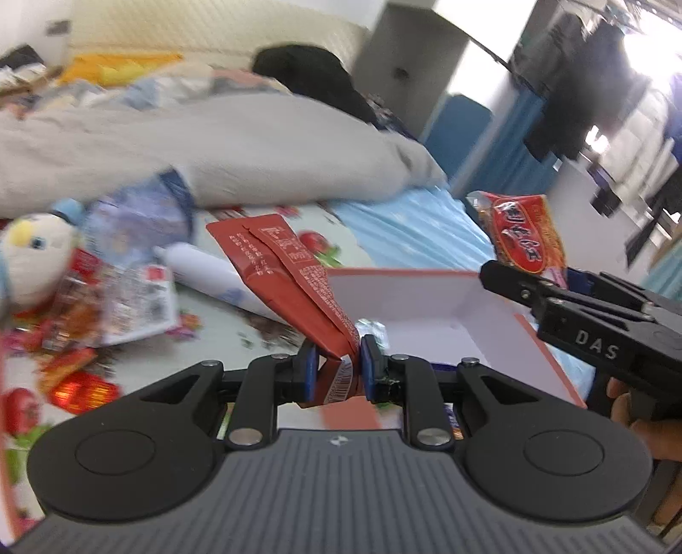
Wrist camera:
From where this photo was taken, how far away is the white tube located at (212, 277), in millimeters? 418 millimeters
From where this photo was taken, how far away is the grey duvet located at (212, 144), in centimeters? 61.8 centimeters
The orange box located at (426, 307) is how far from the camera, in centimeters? 54.0 centimeters
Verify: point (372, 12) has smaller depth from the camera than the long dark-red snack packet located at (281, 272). no
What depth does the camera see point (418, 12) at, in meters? 1.428 meters
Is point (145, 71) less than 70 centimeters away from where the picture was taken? no
